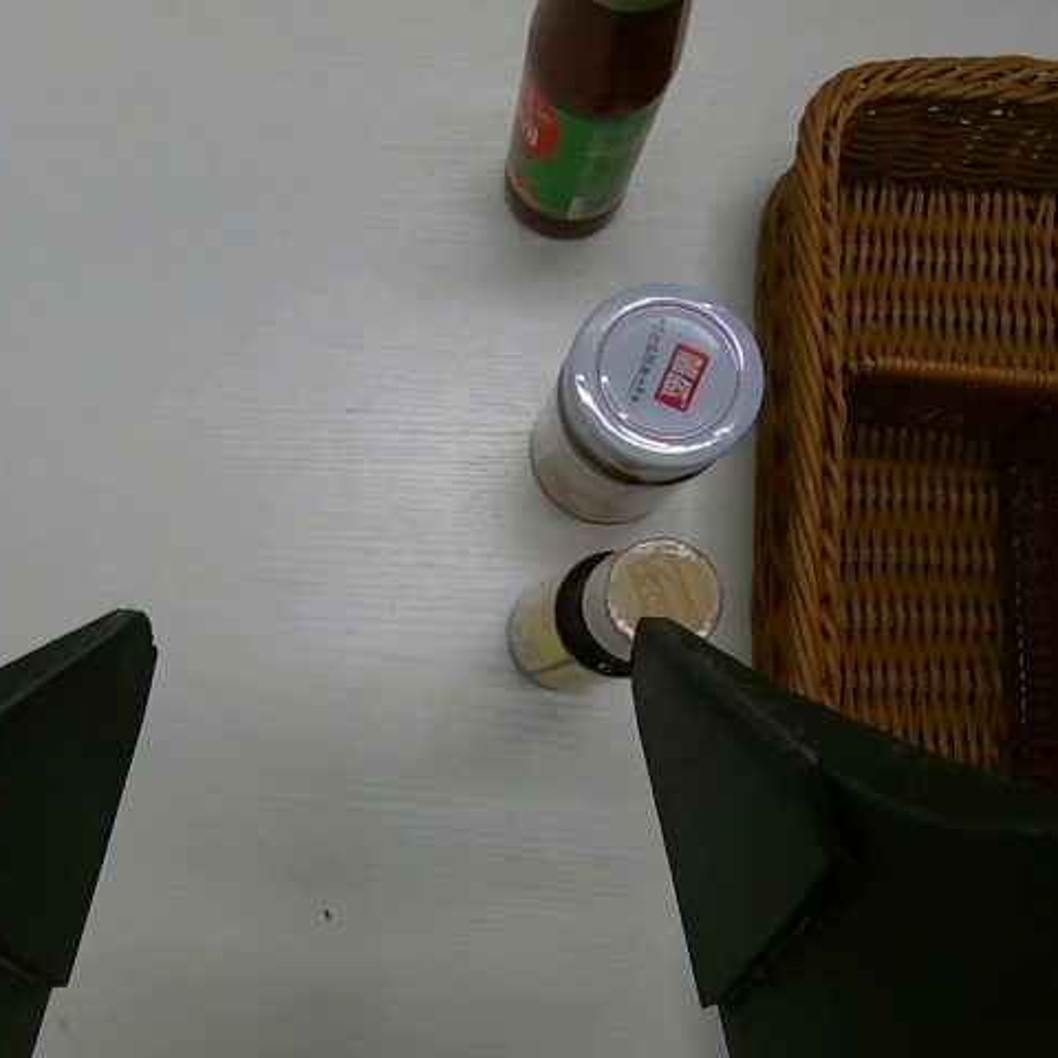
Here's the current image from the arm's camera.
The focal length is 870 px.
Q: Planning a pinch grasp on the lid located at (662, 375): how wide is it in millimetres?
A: Around 61mm.
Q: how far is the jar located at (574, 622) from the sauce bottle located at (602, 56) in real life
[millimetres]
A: Around 181mm.
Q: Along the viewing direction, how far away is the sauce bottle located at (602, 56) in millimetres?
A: Around 272mm.
